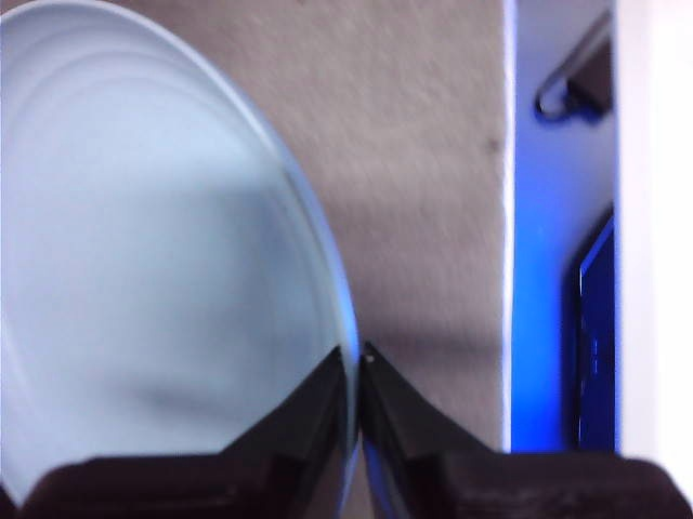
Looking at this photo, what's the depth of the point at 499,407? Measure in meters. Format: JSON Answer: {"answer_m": 0.248}
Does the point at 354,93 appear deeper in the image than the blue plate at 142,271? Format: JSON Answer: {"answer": true}
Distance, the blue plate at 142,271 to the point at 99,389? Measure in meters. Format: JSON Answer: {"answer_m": 0.053}
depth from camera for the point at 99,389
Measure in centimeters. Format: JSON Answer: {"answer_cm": 18.7}
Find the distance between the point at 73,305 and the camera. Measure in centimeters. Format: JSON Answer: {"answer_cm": 18.5}
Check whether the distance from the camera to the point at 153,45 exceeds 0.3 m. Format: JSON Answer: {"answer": false}
